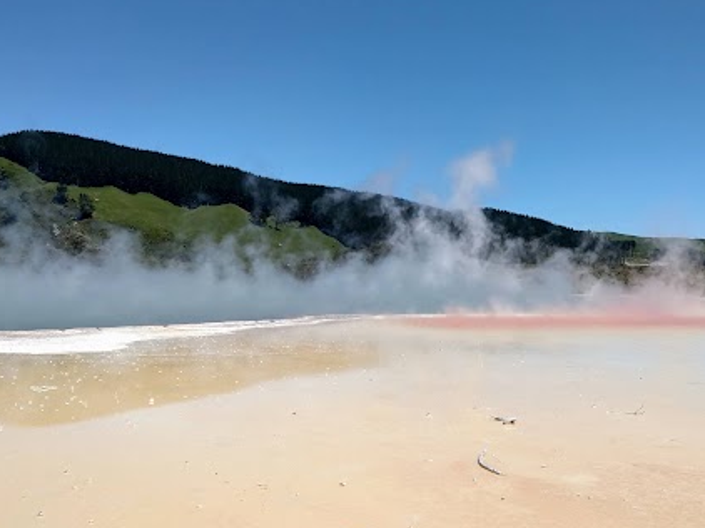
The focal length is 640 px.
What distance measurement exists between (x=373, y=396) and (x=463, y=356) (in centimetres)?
817

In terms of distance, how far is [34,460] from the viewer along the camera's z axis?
9.96 metres

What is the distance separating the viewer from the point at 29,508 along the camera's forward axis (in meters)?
7.91

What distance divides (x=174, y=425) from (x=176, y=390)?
12.7ft

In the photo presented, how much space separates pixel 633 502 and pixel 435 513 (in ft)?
8.10

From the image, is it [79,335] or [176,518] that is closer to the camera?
[176,518]

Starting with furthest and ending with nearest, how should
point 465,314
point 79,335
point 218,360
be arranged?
point 465,314 > point 79,335 > point 218,360

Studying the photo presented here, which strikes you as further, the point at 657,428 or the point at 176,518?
the point at 657,428

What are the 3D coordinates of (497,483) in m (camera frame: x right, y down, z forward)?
(1.93, 2.93, 8.29)

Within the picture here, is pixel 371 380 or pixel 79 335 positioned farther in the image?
pixel 79 335

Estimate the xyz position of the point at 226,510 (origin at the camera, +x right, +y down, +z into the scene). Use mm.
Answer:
(-1460, 2904, 7658)

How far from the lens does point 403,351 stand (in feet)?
78.7

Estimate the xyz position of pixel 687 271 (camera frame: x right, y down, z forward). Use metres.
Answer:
(40.07, 0.95, 72.72)

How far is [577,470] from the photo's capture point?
28.7 feet

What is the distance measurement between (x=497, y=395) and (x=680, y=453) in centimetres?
541

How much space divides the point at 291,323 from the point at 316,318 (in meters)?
5.17

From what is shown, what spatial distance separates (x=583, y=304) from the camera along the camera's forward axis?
55278 mm

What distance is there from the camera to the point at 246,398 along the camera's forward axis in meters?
14.7

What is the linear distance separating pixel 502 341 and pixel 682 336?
29.0 feet

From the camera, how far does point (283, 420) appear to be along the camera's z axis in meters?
12.4

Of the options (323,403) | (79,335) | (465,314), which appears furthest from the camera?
(465,314)

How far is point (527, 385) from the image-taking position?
15.7 m

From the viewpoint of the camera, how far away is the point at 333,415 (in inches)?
499
